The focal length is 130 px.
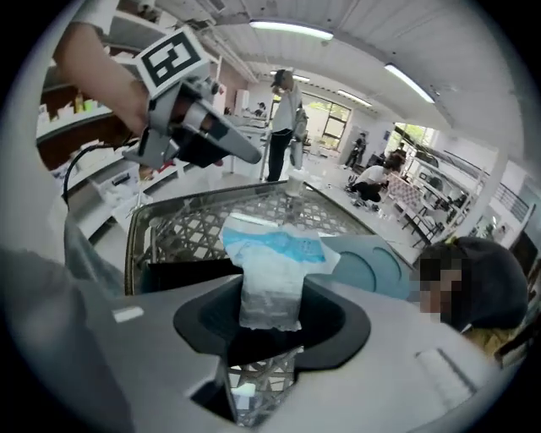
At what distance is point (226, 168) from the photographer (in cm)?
207.3

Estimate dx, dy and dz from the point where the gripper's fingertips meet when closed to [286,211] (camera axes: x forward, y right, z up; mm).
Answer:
(280, 51, 55)

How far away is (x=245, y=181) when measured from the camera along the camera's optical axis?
186.4 cm

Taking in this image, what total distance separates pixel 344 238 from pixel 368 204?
2.657 metres

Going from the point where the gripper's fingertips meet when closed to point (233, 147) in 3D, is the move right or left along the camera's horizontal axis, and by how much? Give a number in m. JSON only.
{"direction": "left", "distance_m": 0.042}

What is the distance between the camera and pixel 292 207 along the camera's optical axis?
1.338 ft

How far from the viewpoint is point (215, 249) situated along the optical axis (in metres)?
0.245

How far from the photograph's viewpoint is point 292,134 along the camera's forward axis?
132.4 cm

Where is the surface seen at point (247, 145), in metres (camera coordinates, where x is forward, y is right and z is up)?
(0.150, -0.032, 0.087)

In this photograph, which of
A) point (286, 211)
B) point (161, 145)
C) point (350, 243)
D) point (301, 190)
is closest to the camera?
point (161, 145)

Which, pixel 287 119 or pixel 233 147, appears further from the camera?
pixel 287 119

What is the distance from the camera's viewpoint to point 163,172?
1.229 metres

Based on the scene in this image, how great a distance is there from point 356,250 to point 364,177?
8.048 ft

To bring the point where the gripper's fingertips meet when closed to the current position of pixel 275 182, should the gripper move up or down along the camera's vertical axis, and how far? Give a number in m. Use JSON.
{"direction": "up", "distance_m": 0.171}

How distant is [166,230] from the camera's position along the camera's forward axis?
9.86 inches

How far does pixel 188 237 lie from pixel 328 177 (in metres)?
3.237

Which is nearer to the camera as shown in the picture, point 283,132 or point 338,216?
point 338,216

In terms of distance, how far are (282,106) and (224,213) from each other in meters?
1.471

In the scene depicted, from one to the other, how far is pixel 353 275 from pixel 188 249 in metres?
0.308

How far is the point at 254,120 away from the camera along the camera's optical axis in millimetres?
1164

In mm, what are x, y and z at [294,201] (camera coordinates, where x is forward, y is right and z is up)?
(434, 76, 38)

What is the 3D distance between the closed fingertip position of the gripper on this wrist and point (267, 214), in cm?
26.0

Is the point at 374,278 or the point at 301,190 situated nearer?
the point at 374,278

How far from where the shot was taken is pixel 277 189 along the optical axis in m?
0.471

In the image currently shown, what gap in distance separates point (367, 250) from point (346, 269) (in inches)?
3.12

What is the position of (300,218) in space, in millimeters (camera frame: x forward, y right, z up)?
(373, 83, -18)

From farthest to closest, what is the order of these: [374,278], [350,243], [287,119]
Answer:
1. [287,119]
2. [350,243]
3. [374,278]
